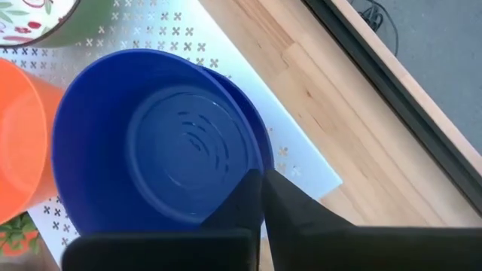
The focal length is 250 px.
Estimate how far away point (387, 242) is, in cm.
3.5
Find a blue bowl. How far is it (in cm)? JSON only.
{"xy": [156, 153], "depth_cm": 15.8}
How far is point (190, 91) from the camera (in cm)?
14.5
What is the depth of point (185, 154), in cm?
15.4
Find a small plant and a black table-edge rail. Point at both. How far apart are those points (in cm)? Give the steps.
Small plant: at (19, 226), depth ≈ 25.3 cm
Black table-edge rail: at (464, 176), depth ≈ 27.3 cm
Gap across the image ≈ 48.5 cm
Depth gap = 27.3 - 25.3 = 2.0 cm
Total distance = √(gap across the image² + depth gap²) = √(48.5² + 2.0²) = 48.5 cm
